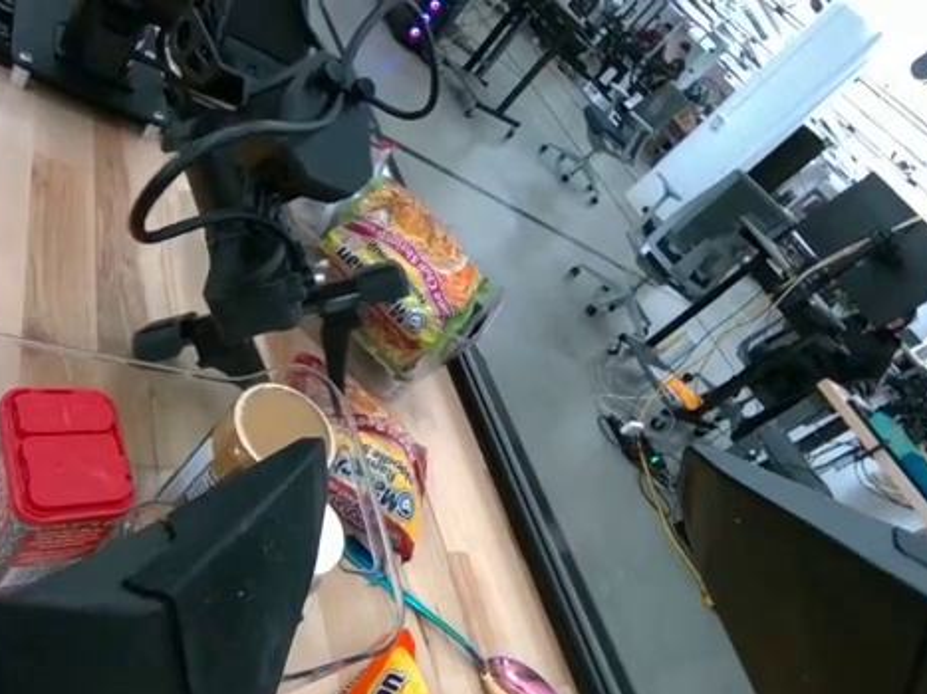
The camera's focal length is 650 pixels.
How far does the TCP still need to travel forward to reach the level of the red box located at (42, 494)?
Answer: About 127 millimetres.
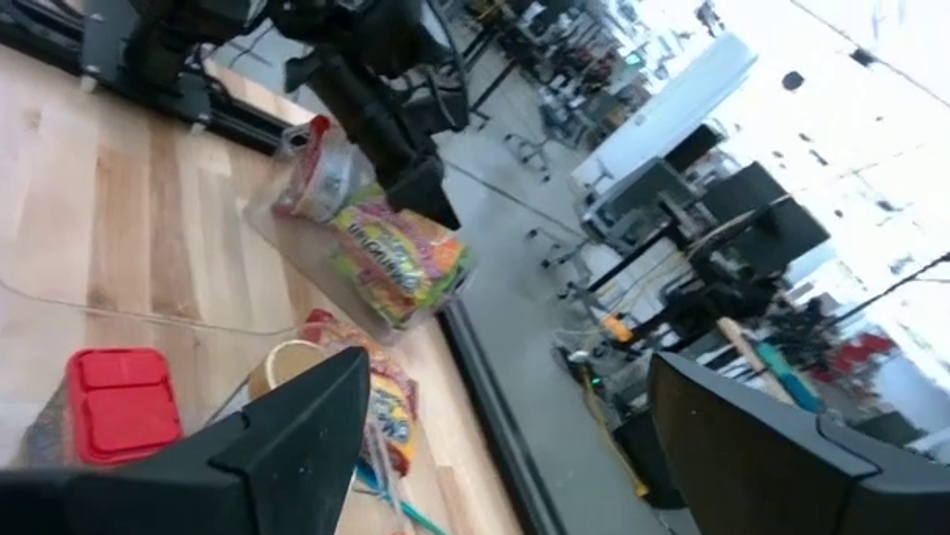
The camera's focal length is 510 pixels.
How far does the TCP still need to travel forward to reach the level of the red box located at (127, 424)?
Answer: About 121 millimetres.
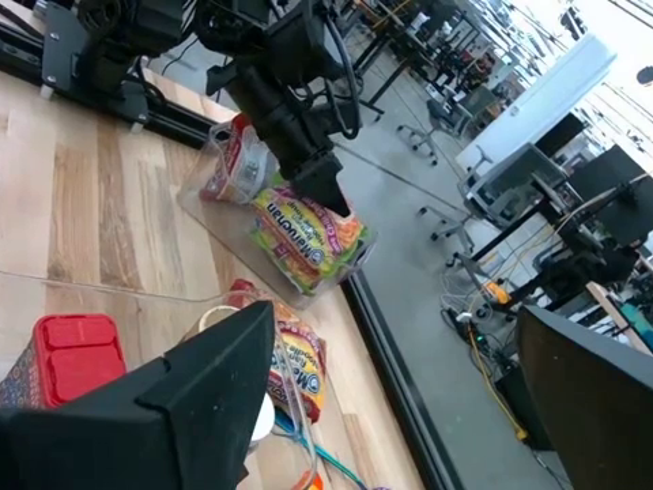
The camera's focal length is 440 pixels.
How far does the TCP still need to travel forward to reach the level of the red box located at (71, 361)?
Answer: About 131 millimetres.
